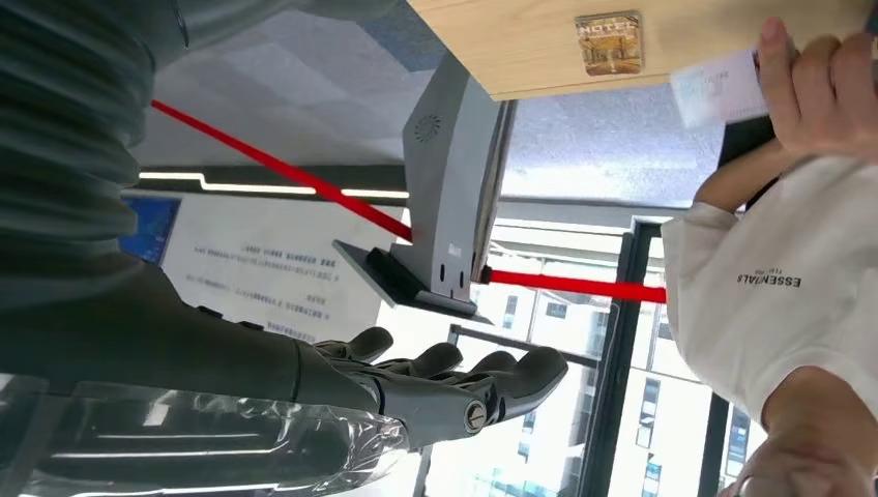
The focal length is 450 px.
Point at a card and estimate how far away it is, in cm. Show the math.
Pixel: (608, 31)
Endpoints: (580, 46), (641, 42)
Size in the image = sqrt((641 - 580)^2 + (46 - 42)^2) = 61 px
Actual size ≈ 5.7 cm
Depth = focal length * actual size / size in the image = 450 * 5.7 / 61 = 42.0 cm
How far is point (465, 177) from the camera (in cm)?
137.2
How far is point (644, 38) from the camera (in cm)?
42.3
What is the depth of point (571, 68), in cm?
49.5
